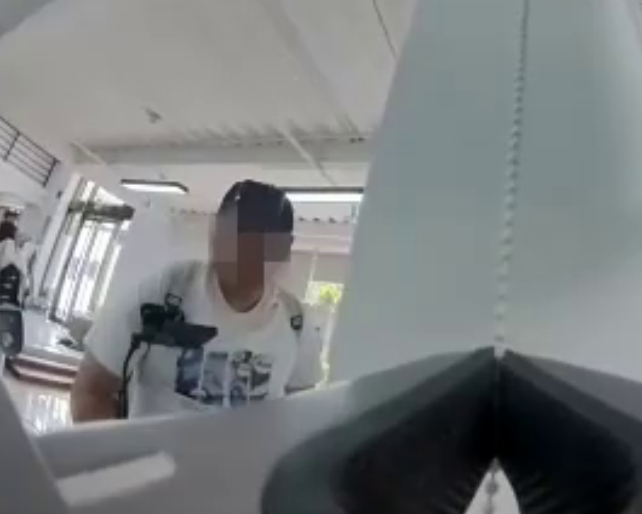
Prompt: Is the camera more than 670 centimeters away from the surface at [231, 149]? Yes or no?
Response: no

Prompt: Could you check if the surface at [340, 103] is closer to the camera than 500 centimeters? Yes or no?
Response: yes

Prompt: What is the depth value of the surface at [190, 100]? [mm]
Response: 3040 millimeters

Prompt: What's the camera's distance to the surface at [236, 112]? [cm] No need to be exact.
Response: 298 centimeters

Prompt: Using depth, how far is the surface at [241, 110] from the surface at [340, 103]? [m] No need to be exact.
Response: 0.91 meters

